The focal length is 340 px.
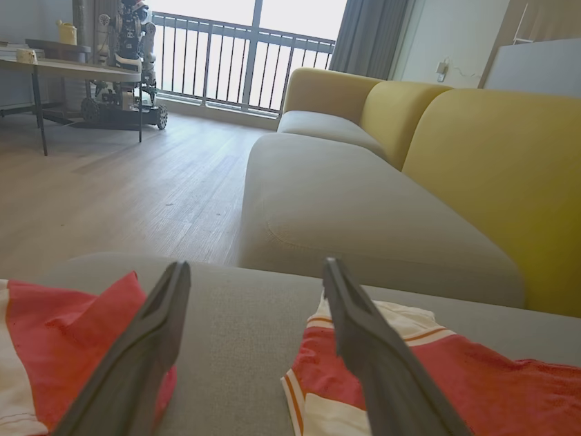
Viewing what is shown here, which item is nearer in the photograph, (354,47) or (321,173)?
(321,173)

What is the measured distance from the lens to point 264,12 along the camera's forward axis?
296.4 centimetres

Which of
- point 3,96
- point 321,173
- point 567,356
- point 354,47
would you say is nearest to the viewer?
point 567,356

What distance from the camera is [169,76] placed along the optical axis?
3.148 m

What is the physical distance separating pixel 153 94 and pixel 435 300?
2512 millimetres

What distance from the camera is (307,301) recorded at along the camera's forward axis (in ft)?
1.305

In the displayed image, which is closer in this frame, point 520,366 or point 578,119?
point 520,366

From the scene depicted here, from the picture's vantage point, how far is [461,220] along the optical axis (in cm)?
85.1

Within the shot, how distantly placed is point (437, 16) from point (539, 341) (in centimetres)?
237.0

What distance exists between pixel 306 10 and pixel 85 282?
10.619 ft

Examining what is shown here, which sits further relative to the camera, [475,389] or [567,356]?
[567,356]

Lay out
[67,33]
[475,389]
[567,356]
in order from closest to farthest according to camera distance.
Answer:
1. [475,389]
2. [567,356]
3. [67,33]

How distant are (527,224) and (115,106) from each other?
244.9cm

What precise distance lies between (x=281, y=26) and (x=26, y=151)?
233.9 cm

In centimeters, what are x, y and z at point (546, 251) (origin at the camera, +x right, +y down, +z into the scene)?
(50.3, 6.7, 71.3)

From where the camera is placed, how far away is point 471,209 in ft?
3.204

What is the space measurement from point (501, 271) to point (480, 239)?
0.283 ft

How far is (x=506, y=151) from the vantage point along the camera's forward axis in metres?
0.901

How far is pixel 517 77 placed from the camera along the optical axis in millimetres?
1371

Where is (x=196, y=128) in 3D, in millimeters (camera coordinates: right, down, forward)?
(-776, -737, 2720)

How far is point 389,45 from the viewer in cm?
290.3

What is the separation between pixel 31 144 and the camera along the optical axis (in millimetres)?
1708

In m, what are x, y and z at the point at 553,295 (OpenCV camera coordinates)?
(0.497, 0.147, 0.684)
